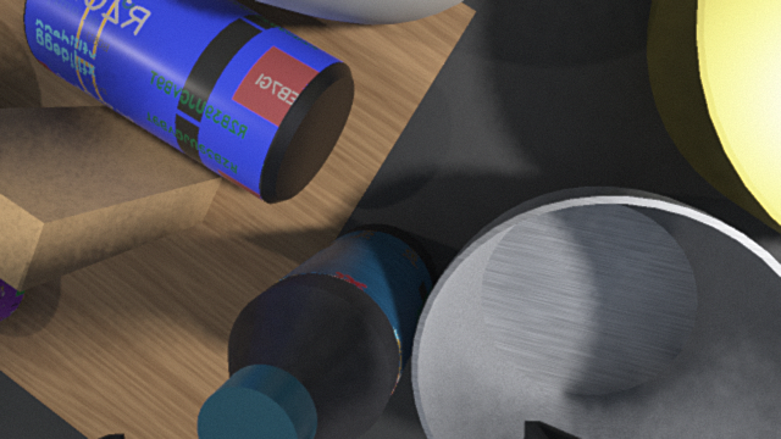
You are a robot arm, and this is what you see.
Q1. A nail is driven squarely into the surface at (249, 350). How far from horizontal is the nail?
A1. 31°

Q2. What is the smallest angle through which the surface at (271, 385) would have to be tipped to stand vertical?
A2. 0°

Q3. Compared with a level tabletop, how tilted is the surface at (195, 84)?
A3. 7°

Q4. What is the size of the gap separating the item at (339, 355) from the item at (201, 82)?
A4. 0.026 meters

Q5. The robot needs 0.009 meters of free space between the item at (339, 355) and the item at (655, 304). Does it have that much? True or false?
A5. false

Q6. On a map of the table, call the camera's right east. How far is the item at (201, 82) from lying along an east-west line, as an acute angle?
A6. 28°

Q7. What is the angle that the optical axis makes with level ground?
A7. 71°

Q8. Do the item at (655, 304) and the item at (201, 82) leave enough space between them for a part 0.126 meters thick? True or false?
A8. false

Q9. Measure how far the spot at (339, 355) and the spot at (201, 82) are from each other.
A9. 0.111 meters

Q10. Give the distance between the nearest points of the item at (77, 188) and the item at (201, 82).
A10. 0.015 meters

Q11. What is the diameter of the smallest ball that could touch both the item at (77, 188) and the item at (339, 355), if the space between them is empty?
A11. 0.066 meters

